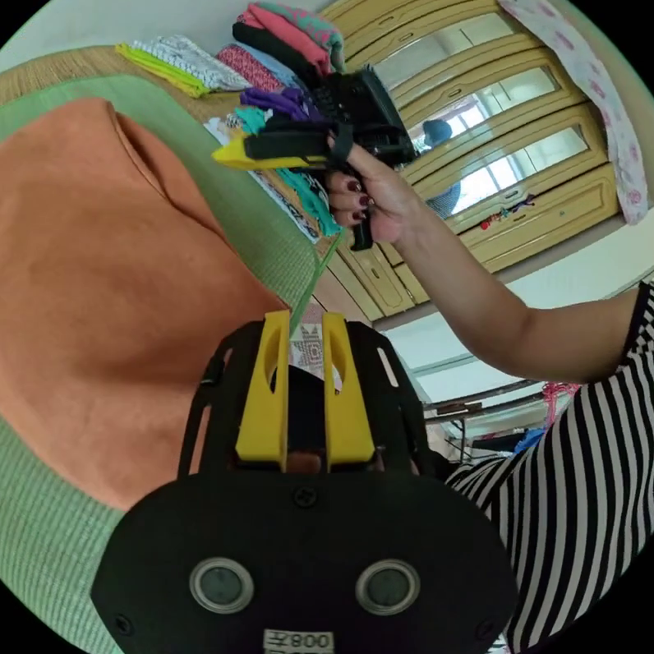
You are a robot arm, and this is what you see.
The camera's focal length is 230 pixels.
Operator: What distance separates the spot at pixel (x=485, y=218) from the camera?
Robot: Approximately 1149 mm
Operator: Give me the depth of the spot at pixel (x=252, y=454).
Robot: Approximately 61 mm
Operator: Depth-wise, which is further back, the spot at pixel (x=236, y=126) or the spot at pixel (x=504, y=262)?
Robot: The spot at pixel (x=504, y=262)
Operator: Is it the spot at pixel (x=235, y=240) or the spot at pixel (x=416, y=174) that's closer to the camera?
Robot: The spot at pixel (x=235, y=240)
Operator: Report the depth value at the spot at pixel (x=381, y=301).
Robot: Approximately 1710 mm
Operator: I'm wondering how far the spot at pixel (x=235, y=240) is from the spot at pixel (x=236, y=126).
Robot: Approximately 340 mm
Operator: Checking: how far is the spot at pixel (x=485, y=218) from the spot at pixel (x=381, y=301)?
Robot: Approximately 931 mm
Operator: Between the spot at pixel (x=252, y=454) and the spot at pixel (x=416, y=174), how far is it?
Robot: Approximately 1503 mm
